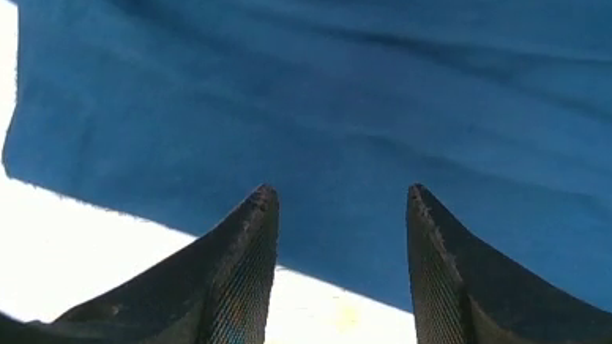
Q: Relative to the TCP, is the blue cloth at (557, 7) off to the right? Format: JSON
A: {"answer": true}
Q: Ignoring left-right and up-down, how far ahead of the fingers along the gripper's axis is the blue cloth at (557, 7)? Report lengths in cm. Format: JSON
A: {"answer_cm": 6.3}
